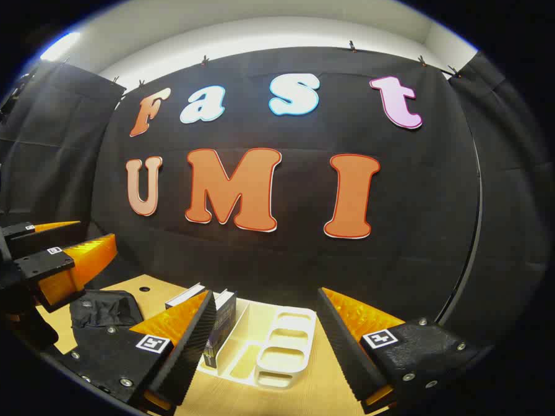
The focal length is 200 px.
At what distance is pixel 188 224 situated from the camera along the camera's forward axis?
70.3cm

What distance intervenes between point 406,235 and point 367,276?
0.20m

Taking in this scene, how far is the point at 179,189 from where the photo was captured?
69.0 cm

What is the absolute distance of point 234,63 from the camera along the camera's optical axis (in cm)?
60.4

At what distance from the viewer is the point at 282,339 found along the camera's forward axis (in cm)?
33.3

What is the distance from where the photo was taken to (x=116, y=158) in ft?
2.52

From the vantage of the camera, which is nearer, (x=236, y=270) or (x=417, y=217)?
(x=417, y=217)

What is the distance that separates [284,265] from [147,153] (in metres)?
0.79

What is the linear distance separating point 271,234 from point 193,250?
1.096 feet

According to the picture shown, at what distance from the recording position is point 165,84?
67.5 cm

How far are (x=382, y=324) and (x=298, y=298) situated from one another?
2.133 feet

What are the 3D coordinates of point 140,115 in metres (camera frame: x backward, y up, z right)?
(-0.714, 0.538, -0.670)

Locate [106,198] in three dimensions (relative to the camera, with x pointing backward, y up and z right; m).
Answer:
(-0.813, 0.068, -0.969)

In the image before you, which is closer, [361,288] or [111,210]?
[361,288]

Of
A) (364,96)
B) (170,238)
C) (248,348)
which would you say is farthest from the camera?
(170,238)

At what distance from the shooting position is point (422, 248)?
54.1 cm

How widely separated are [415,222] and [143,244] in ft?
3.72

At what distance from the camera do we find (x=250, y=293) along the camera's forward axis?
0.70 m

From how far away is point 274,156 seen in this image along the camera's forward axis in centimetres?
60.0

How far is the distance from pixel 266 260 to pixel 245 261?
8.1 centimetres

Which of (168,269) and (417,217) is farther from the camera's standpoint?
(168,269)

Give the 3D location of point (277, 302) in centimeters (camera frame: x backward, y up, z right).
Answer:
(-67.9, -40.9, 0.7)

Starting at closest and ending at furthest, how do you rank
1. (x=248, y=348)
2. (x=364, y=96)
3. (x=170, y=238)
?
(x=248, y=348) → (x=364, y=96) → (x=170, y=238)
